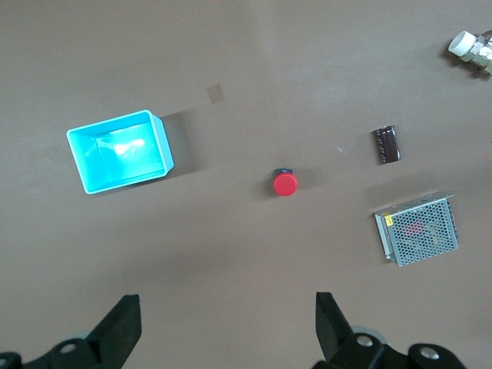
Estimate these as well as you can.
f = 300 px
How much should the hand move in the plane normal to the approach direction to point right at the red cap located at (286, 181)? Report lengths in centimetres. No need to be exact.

right: 7 cm and up: 5 cm

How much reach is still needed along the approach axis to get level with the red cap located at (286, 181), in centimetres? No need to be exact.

around 32 cm

